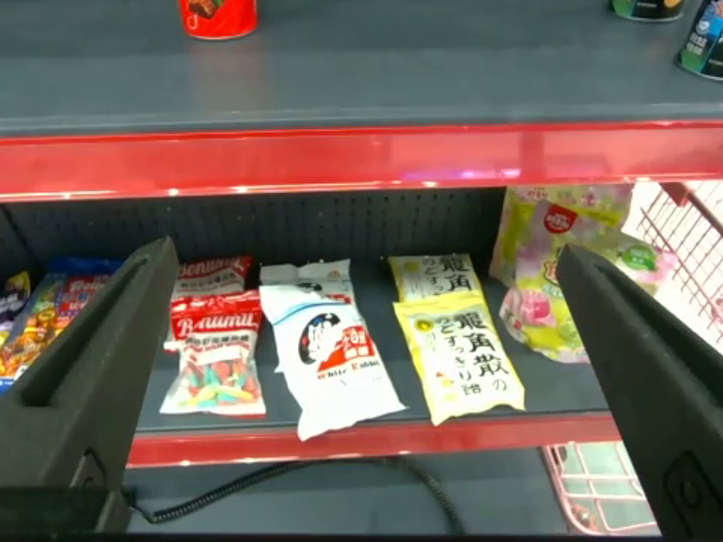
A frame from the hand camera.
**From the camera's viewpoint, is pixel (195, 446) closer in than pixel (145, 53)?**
no

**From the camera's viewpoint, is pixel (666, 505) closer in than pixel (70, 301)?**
yes

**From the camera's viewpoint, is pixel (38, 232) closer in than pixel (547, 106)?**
no

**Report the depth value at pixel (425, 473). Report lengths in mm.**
891 millimeters

